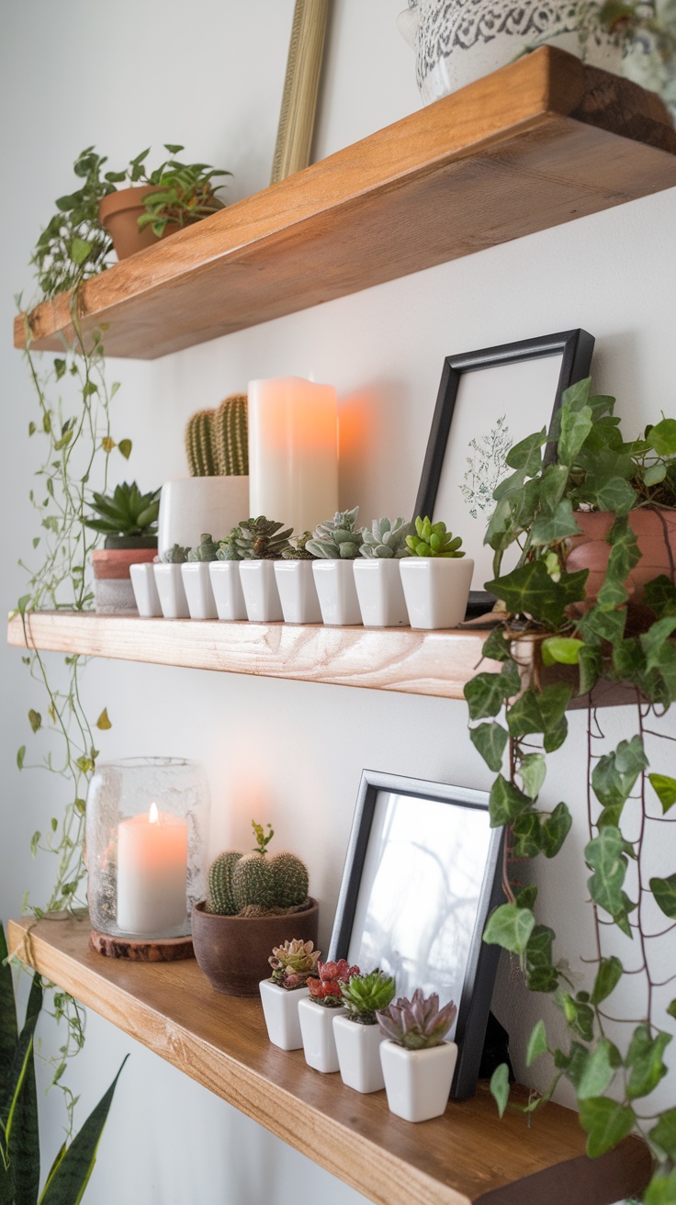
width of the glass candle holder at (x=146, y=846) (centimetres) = 10
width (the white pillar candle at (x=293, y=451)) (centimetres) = 7
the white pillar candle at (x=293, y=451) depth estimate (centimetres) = 129
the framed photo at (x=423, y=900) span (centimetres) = 24
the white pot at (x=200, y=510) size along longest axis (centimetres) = 8
